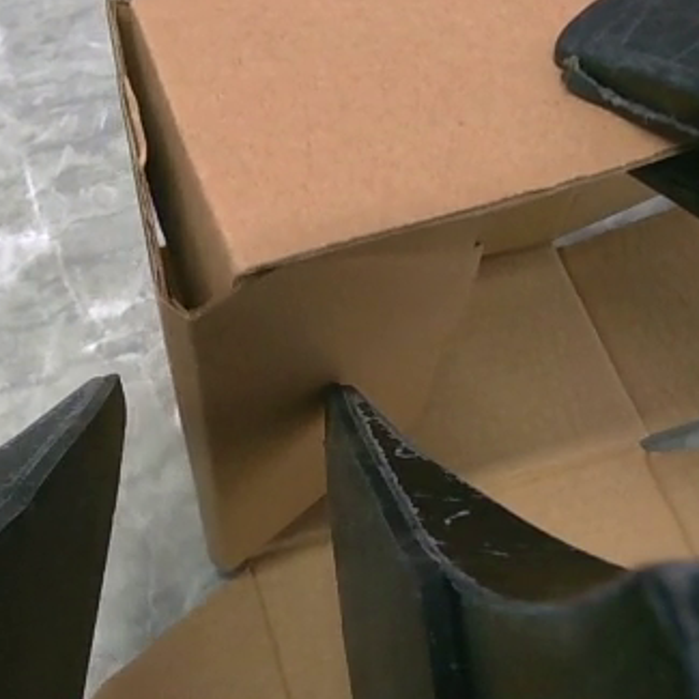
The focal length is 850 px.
From the fingertips, the distance to the box located at (371, 162) comes to 5.7 centimeters.
